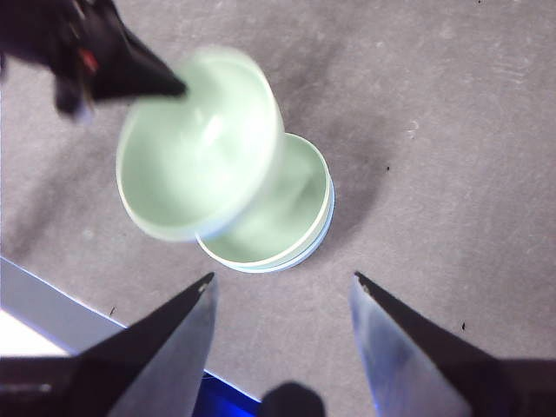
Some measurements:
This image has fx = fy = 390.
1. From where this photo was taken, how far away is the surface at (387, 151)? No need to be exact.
~415 millimetres
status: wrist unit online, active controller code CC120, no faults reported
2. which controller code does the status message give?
controller code CC120
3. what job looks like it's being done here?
stacking or unstacking bowls
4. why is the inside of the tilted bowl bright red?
it isn't red, the inside of the tilted bowl is pale green.
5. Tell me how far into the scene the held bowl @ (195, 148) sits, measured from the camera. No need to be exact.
~328 millimetres
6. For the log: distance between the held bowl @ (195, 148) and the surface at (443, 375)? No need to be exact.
~286 millimetres
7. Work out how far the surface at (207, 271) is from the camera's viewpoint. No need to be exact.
~413 millimetres
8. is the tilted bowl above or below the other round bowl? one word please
above
